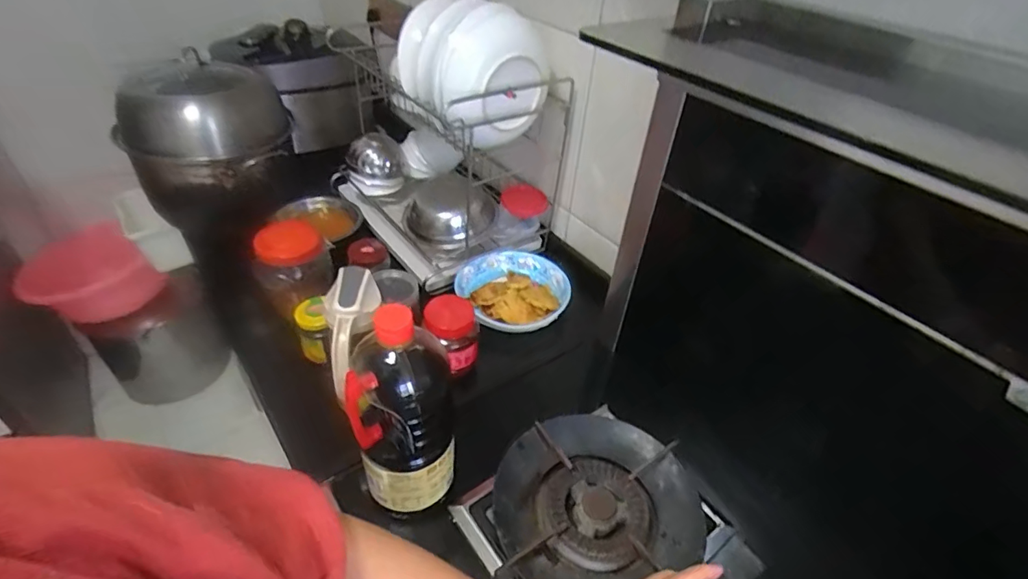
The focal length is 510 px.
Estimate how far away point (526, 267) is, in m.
0.87
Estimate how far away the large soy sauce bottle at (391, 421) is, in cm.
53.9
